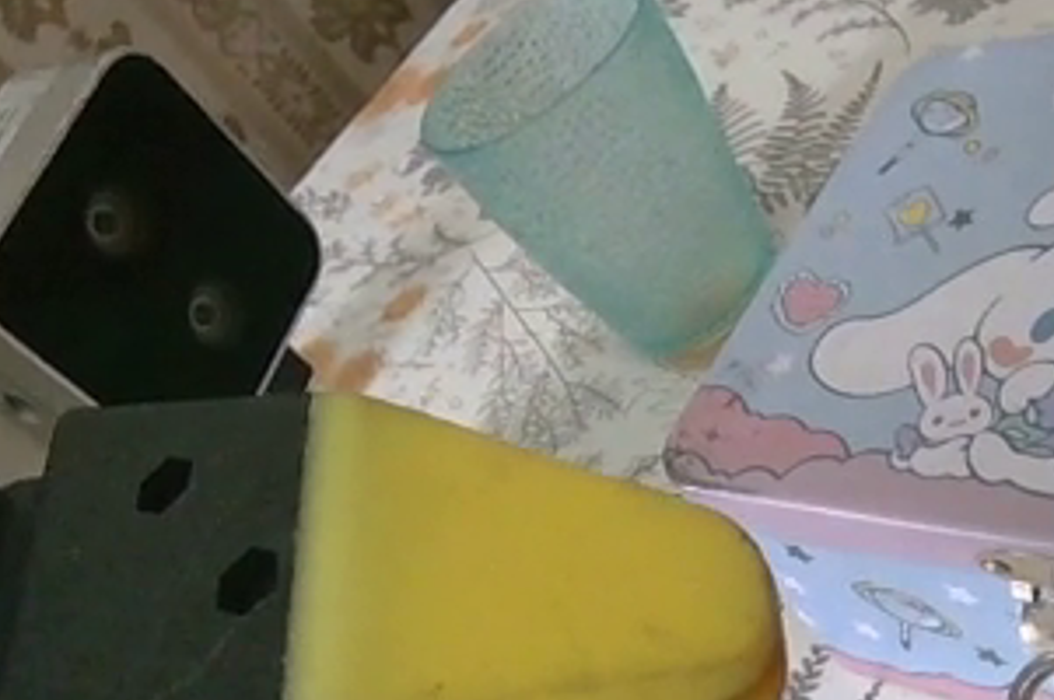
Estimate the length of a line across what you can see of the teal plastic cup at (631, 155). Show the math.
Physical span ≈ 6.8 cm
Endpoints: (534, 261), (698, 84)
Span in the image = sqrt((698 - 534)^2 + (261 - 84)^2) = 241 px
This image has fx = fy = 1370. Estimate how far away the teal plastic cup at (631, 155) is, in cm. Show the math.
Depth = focal length * physical span / span in the image = 1370 * 6.8 / 241 = 38.7 cm
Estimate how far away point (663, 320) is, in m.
0.417
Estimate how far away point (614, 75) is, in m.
0.358
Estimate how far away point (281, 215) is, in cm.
18.8
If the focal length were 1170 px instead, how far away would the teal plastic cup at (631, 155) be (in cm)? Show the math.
Depth = focal length * physical span / span in the image = 1170 * 6.8 / 241 = 33.0 cm
